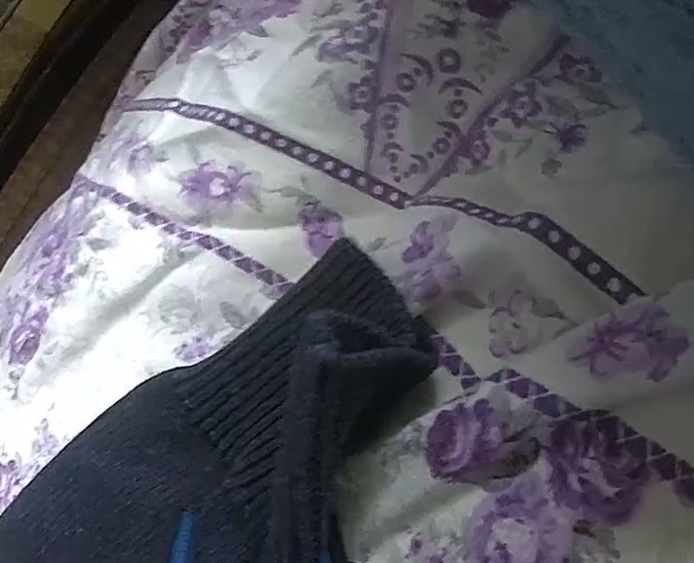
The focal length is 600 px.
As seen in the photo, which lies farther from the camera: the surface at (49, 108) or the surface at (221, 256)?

surface at (49, 108)

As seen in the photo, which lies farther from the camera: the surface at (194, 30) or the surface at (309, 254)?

surface at (194, 30)

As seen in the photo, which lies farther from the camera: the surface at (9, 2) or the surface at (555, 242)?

surface at (9, 2)

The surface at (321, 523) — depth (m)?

0.094

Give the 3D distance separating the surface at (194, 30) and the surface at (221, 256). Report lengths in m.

0.108

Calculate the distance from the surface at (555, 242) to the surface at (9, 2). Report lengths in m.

0.486

